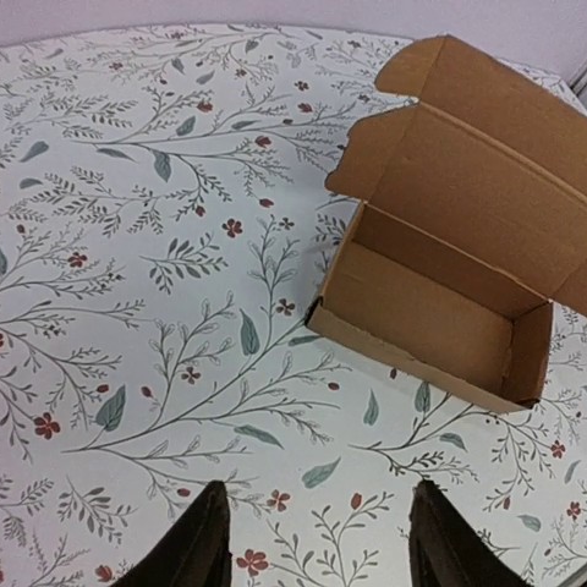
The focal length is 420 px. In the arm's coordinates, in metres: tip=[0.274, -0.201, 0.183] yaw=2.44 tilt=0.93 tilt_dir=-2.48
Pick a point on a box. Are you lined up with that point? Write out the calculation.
Box: at (497, 195)
Spot straight below the gripper: (245, 488)
Offset right in the picture ~ 0.141 m
Offset up in the picture ~ 0.179 m
Picture right, in the arm's axes = (cos(yaw), sin(yaw)) = (cos(2.44), sin(2.44)) = (-0.764, 0.645)
Picture up, in the arm's axes = (-sin(yaw), cos(yaw)) = (-0.645, -0.764)
Move = offset right * picture right + offset up * picture up = 0.141 * (-0.764, 0.645) + 0.179 * (-0.645, -0.764) = (-0.223, -0.046) m
Goal = tip + move = (0.274, -0.201) + (-0.223, -0.046) = (0.051, -0.247) m
Distance to move = sqrt((-0.223)**2 + (-0.046)**2) = 0.228 m
Lined up (within 0.02 m)? 0.228 >= 0.02, so no
